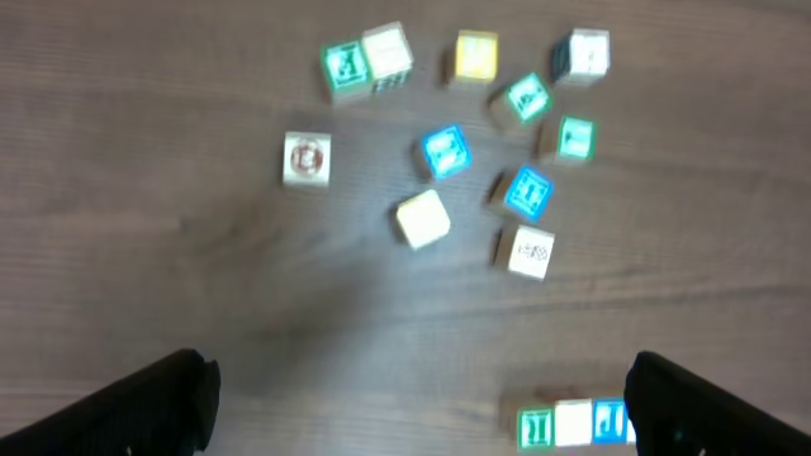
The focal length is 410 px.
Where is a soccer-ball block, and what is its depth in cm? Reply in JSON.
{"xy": [520, 107], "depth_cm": 30.5}
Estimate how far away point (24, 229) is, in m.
0.275
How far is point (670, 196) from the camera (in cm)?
36.1
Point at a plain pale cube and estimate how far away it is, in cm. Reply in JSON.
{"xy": [423, 219], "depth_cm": 29.1}
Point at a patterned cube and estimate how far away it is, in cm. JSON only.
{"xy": [581, 55], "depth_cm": 31.4}
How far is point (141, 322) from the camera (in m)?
0.286
